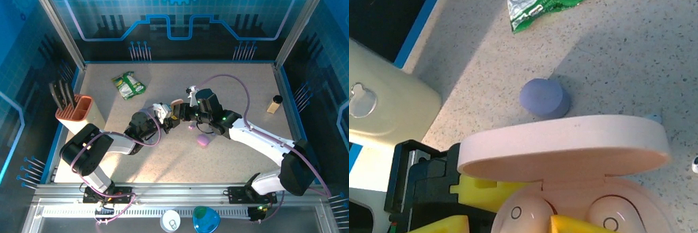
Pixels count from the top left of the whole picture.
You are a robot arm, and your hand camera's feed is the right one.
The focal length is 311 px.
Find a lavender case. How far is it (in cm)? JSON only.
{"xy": [543, 98], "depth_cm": 34.0}
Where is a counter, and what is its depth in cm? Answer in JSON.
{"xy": [693, 43], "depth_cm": 28.9}
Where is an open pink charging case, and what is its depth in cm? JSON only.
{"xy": [566, 149], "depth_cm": 7.1}
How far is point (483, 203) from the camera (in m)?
0.119
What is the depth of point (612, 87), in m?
0.324
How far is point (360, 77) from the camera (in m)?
0.394
